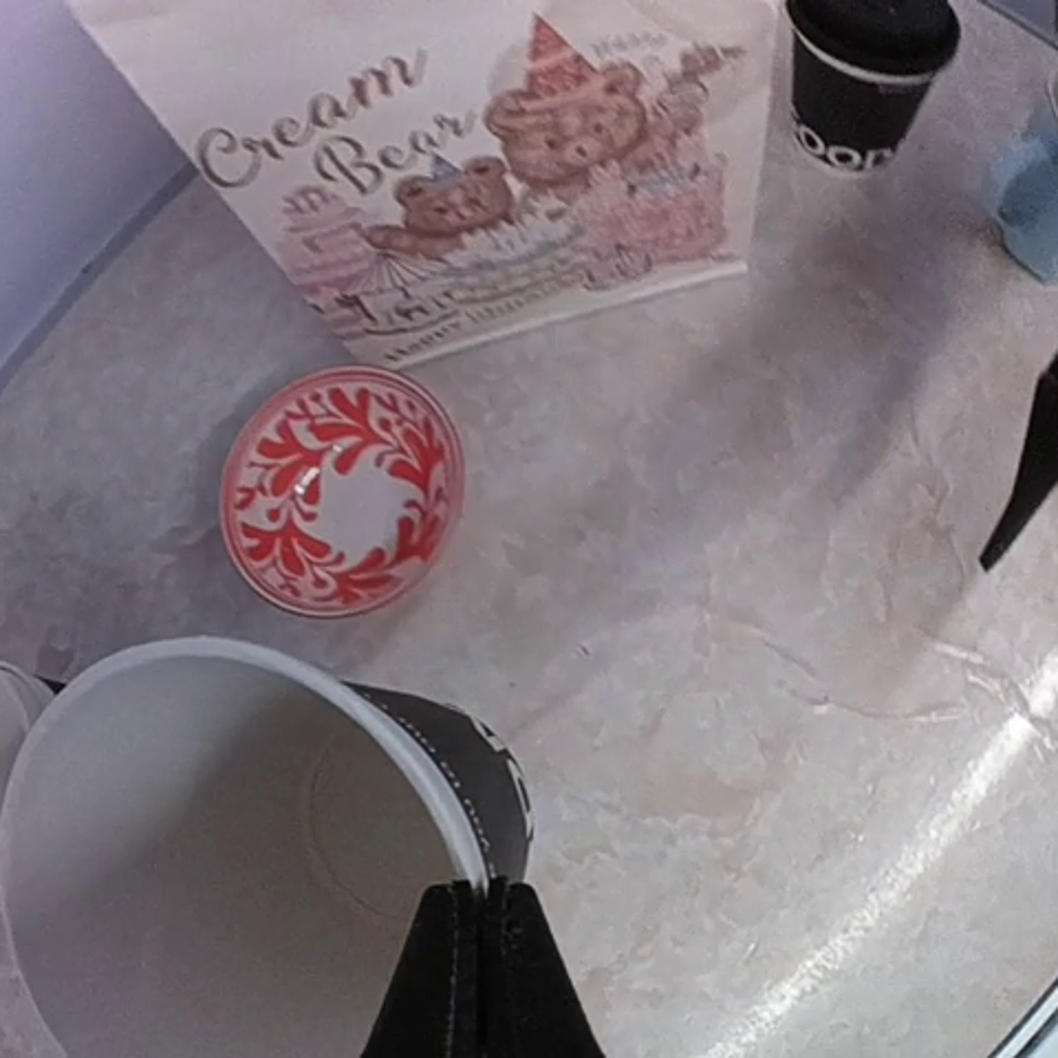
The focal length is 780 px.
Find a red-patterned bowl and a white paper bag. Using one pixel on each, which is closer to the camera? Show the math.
Red-patterned bowl: at (344, 472), depth ≈ 38.2 cm
White paper bag: at (461, 170), depth ≈ 26.5 cm
Compare the depths: 26.5 < 38.2
Closer to the camera: white paper bag
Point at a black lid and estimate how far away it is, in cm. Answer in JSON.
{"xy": [873, 34], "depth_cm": 27.3}
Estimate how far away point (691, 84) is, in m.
0.24
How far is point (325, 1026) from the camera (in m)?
0.14
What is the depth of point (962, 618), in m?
0.32
